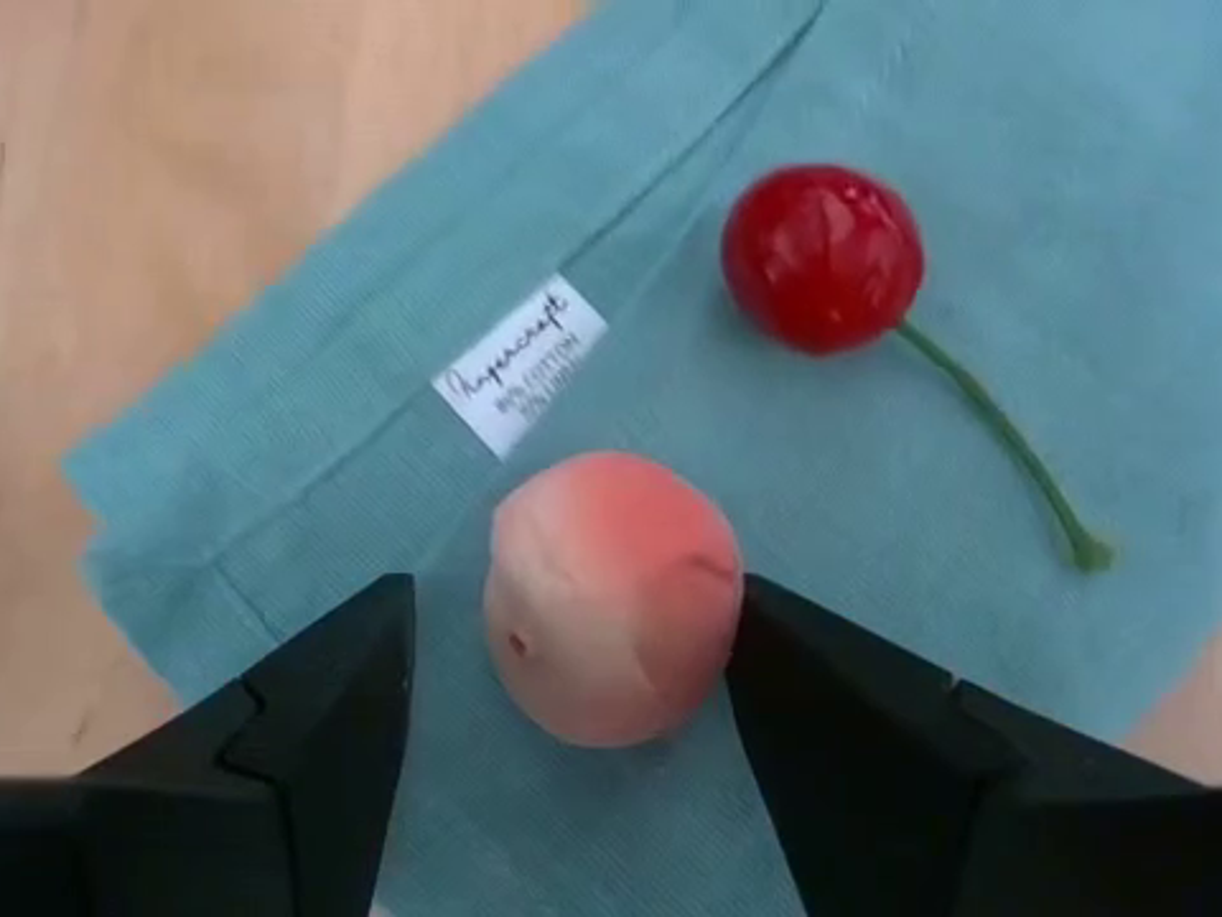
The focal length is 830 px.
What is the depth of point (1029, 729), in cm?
6.6
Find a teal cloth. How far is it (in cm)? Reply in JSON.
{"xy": [1121, 255], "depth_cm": 11.3}
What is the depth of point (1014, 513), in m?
0.111
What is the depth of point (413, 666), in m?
0.104
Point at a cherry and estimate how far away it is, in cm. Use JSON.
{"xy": [823, 261], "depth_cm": 10.2}
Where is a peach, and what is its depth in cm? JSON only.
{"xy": [609, 627], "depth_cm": 9.2}
